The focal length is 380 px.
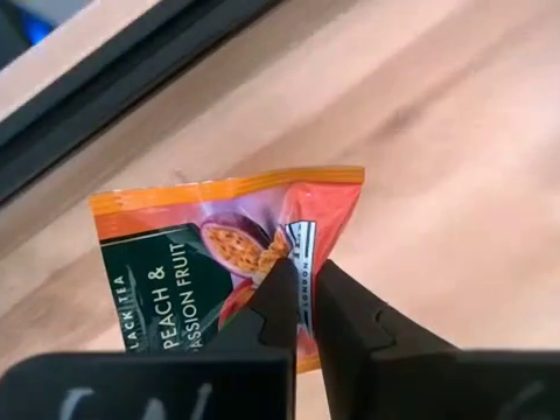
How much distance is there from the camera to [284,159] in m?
0.160

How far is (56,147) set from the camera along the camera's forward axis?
14.1 cm

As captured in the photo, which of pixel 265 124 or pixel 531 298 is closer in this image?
pixel 265 124

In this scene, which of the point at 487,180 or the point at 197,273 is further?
the point at 487,180

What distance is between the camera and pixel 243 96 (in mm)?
154

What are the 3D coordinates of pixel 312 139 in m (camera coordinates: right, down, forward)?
(0.013, -0.030, 0.159)

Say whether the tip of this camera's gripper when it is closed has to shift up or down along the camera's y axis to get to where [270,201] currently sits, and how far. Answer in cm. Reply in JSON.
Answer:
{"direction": "up", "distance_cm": 2.2}

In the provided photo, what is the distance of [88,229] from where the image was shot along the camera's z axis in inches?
6.23

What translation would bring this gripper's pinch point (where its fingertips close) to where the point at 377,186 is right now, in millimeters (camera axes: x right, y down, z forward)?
(34, -30, 55)

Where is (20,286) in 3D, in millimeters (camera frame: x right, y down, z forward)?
(-113, 33, 160)

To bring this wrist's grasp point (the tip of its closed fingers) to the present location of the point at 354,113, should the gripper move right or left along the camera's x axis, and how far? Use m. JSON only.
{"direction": "right", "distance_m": 0.023}

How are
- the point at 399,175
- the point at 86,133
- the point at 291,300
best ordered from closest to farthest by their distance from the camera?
the point at 291,300
the point at 86,133
the point at 399,175

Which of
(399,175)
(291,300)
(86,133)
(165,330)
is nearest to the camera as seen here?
(291,300)

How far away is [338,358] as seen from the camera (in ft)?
0.243

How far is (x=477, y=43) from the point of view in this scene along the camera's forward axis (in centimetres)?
15.8

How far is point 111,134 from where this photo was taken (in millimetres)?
153

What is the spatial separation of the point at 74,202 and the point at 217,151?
6.4cm

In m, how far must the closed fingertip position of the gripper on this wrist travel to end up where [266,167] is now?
0.064

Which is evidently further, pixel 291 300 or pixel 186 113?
pixel 186 113

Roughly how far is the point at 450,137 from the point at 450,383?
0.481ft

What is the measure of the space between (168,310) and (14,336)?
4.40 inches

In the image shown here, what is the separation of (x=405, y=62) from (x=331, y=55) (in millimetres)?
31

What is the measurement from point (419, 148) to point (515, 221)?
5.6 cm

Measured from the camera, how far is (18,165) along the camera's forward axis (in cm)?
14.0

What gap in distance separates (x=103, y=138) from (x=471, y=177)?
0.518ft

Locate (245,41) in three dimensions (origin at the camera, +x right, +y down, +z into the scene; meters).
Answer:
(-0.014, -0.067, 0.151)

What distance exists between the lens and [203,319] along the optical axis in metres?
0.103
